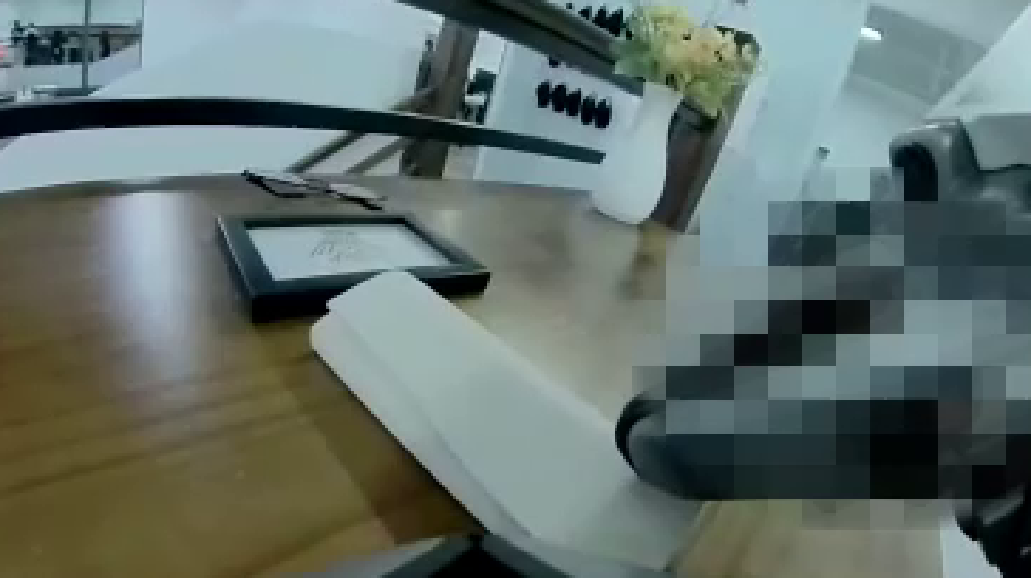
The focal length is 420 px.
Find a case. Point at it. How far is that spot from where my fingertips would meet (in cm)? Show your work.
Where the fingertips would meet: pixel (494, 531), depth ≈ 11.0 cm
Case: pixel (463, 372), depth ≈ 15.9 cm
Ahead = object depth - fingertip depth = 15.9 - 11.0 = 4.9 cm
Right of the fingertips ≈ -0.9 cm
Down from the fingertips ≈ -4.0 cm
Total distance = sqrt(ahead^2 + right^2 + down^2) = sqrt(4.9^2 + (-0.9)^2 + (-4.0)^2) = 6.4 cm
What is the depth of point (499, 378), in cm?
15.6
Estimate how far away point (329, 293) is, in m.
0.21
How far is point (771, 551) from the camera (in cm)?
14.6
